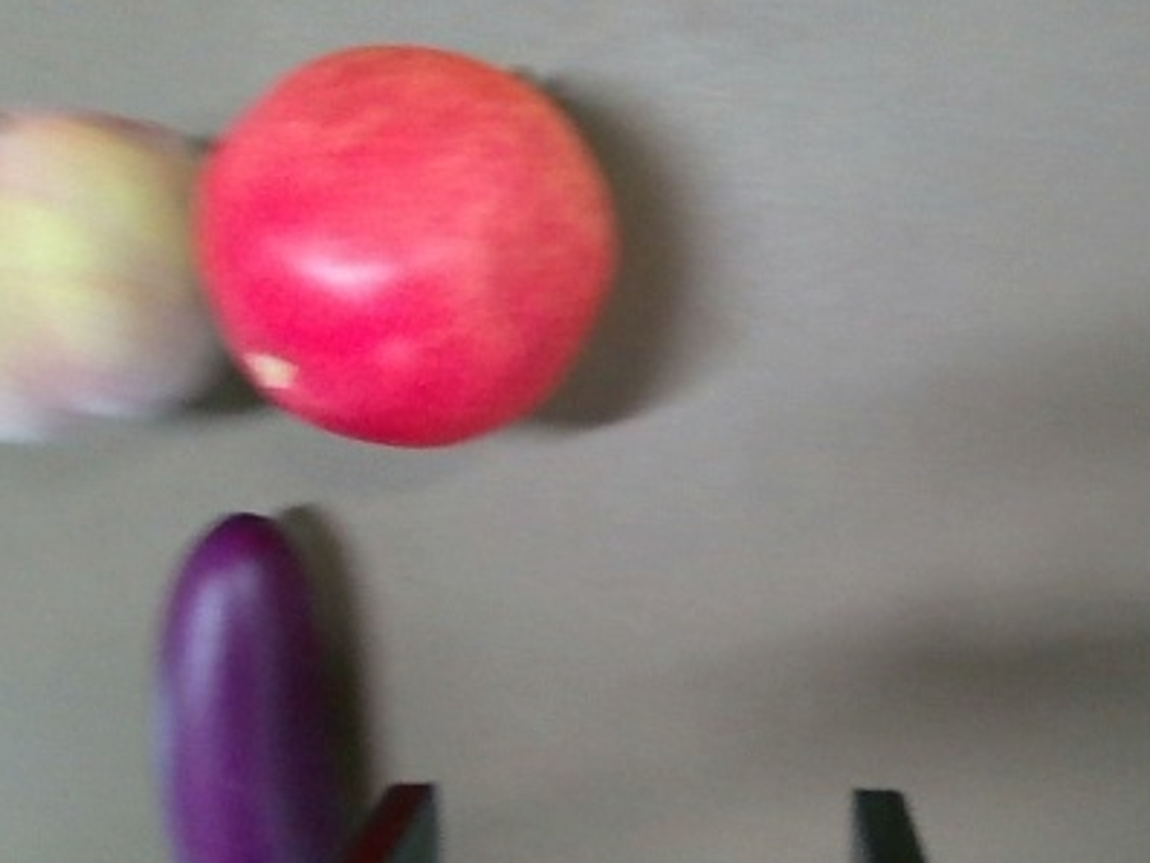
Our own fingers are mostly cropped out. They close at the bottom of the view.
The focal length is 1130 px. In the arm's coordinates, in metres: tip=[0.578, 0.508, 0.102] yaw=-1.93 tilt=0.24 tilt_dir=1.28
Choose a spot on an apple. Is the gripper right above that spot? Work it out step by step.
Apple: at (406, 215)
Spot straight below the gripper: (784, 627)
Offset right in the picture ~ -0.050 m
Offset up in the picture ~ 0.093 m
Picture right, in the arm's axes = (cos(yaw), sin(yaw)) = (cos(-1.93), sin(-1.93)) = (-0.352, -0.936)
Picture up, in the arm's axes = (-sin(yaw), cos(yaw)) = (0.936, -0.352)
Move = offset right * picture right + offset up * picture up = -0.050 * (-0.352, -0.936) + 0.093 * (0.936, -0.352) = (0.105, 0.014) m
New position = tip + move = (0.578, 0.508) + (0.105, 0.014) = (0.683, 0.522) m
Distance to move = sqrt(0.105**2 + 0.014**2) = 0.106 m
Lined up (within 0.02 m)? 0.106 >= 0.02, so no
